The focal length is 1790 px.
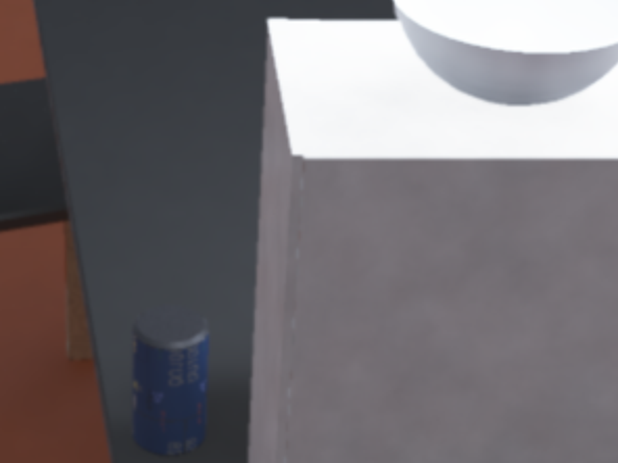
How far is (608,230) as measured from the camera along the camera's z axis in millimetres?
1186

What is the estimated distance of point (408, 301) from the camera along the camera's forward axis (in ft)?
3.939

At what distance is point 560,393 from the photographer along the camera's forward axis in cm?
125.2

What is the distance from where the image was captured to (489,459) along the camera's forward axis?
1.278 metres

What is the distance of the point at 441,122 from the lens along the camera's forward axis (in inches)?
46.79

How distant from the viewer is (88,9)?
2.389 meters

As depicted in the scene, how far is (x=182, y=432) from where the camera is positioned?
5.114ft
